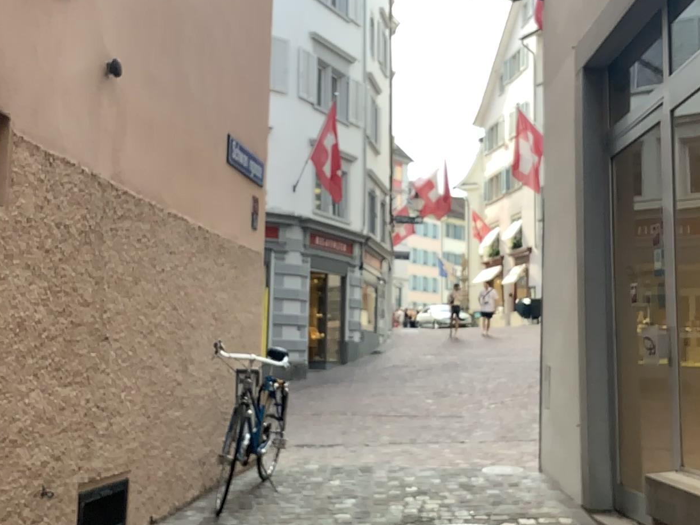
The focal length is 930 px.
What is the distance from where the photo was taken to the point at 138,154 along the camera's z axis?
16.4 ft

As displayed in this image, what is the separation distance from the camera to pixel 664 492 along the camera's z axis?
3.95 m

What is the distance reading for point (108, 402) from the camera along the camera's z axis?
4618 millimetres

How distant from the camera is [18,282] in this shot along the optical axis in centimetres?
374

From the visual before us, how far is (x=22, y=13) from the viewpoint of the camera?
378 cm

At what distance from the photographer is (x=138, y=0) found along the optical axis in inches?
194

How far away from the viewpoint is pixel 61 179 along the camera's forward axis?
4.13m

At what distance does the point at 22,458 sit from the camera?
12.4 feet
